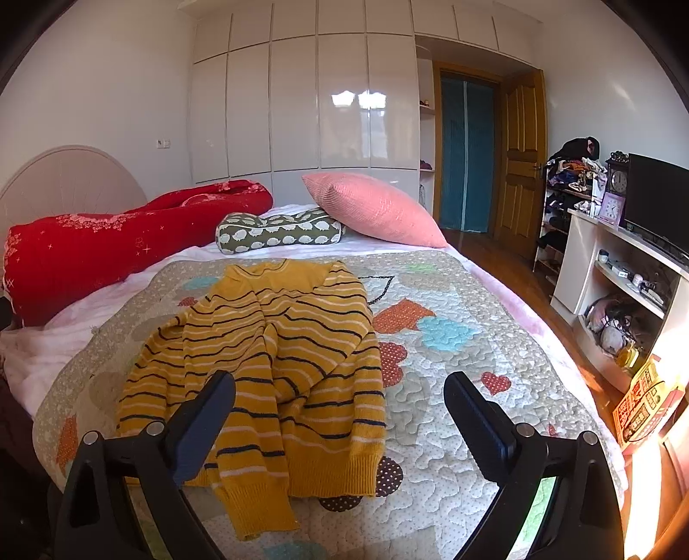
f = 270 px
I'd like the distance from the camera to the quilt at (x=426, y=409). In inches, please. 10.6 inches
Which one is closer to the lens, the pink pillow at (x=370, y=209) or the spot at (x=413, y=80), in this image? the pink pillow at (x=370, y=209)
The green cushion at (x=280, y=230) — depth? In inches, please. 30.9 inches
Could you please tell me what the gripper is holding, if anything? Nothing, it appears empty.
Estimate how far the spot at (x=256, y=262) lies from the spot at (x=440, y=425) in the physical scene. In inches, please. 23.0 inches
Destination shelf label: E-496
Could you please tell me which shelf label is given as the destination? E-496
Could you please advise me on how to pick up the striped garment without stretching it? Gather a good fold of the knit fabric and lift it gently, rather than pulling on a single thread or cuff.
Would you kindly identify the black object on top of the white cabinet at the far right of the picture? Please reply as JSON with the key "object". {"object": "flat screen, such as a TV or monitor"}
